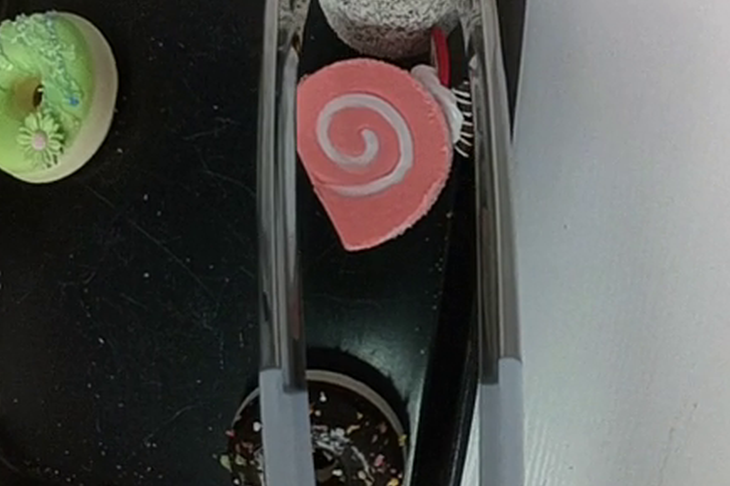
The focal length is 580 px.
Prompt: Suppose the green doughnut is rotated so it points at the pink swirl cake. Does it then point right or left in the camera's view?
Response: right

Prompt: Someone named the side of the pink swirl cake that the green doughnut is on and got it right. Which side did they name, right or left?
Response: left

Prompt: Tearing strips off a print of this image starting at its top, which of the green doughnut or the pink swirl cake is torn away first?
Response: the green doughnut

